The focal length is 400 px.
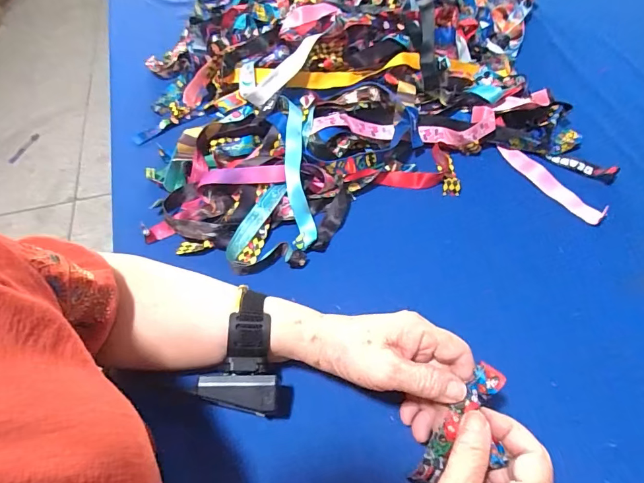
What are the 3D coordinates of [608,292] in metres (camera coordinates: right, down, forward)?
(0.317, 0.057, 0.438)

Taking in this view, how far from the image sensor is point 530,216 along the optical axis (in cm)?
49.3

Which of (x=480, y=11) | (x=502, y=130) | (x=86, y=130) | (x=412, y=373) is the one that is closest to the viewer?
(x=412, y=373)

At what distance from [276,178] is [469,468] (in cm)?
35.2

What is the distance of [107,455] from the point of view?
20.5 cm

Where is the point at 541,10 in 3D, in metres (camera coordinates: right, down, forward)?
(0.434, -0.458, 0.784)

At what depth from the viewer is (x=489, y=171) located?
0.53 m

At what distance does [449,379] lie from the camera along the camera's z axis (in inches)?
12.29

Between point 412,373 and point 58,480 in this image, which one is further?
point 412,373

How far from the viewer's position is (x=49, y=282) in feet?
0.94

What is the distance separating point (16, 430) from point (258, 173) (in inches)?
13.85

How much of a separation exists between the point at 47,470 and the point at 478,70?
0.65 m

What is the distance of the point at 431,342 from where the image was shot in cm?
31.9

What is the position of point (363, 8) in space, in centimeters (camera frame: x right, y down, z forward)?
(6.0, -33.1, 56.3)

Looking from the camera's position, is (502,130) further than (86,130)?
No

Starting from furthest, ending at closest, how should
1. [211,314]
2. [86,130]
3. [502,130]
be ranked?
1. [86,130]
2. [502,130]
3. [211,314]

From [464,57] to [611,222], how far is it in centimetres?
32.3

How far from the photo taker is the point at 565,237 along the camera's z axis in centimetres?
47.8

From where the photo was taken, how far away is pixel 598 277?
44.9cm

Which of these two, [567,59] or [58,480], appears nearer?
[58,480]

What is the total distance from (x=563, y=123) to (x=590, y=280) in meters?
0.25

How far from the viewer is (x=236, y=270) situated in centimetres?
44.2

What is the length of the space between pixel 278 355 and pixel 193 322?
0.271ft
